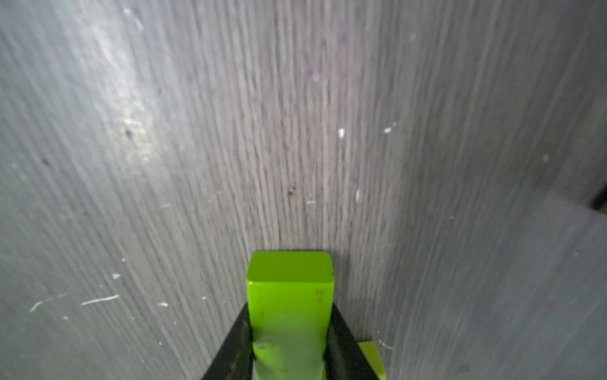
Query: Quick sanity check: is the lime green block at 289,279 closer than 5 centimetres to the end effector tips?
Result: Yes
